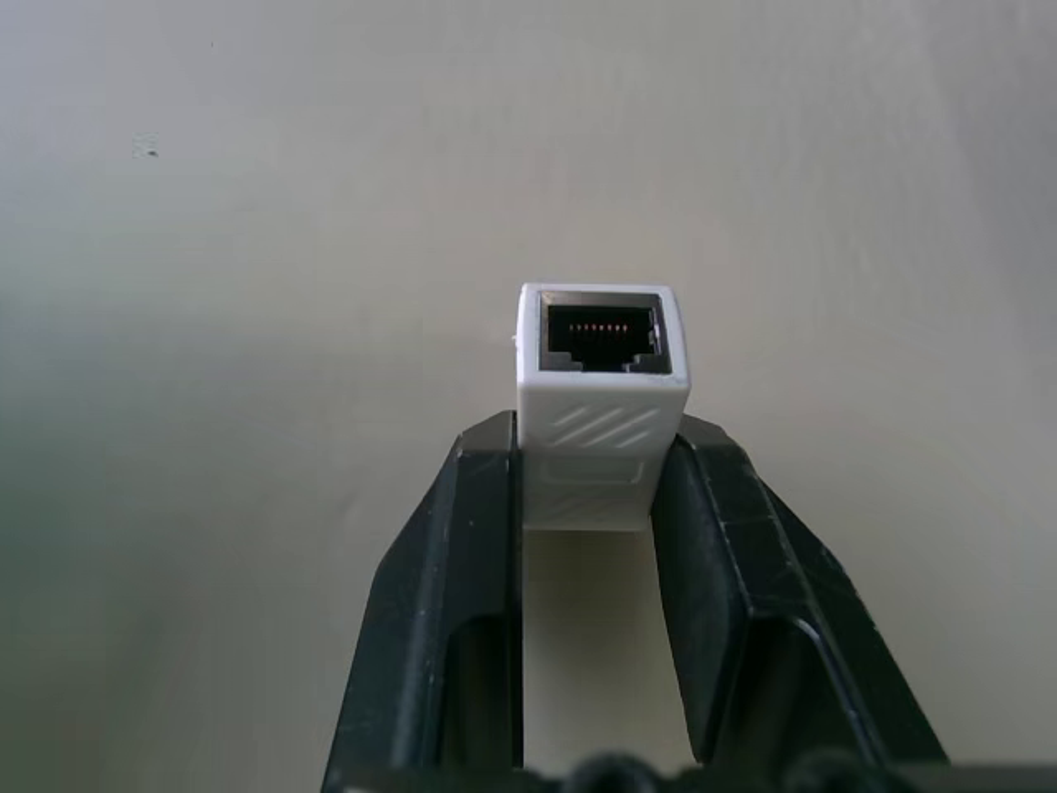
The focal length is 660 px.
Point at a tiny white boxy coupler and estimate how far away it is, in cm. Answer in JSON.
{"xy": [598, 397], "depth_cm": 7.8}
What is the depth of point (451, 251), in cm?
12.3
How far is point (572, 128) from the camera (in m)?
0.140
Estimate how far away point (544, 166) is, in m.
0.134
